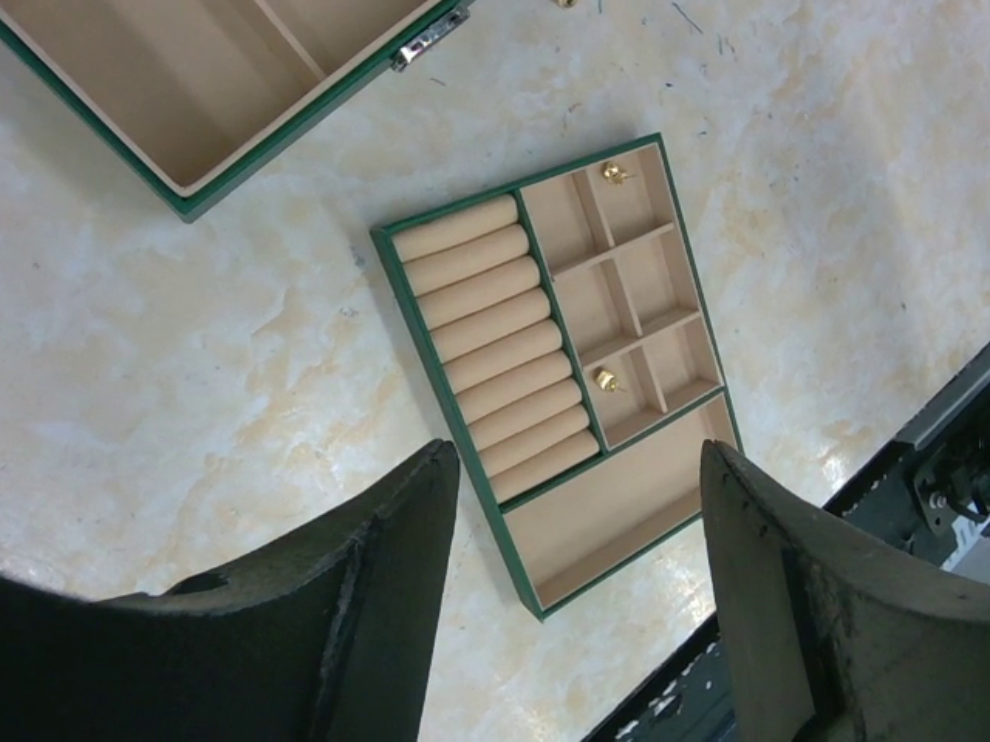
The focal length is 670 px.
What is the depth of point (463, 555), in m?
0.35
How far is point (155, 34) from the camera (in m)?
0.26
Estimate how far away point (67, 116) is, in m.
0.25
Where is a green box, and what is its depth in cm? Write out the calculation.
Pixel: (613, 274)
Endpoints: (515, 182), (643, 552)
Span in pixels = √((643 − 515)² + (552 − 182)²) = 392 px
Real span ≈ 21.5 cm
Distance = focal length × real span ÷ span in pixels = 670 × 21.5 ÷ 392 = 36.7 cm
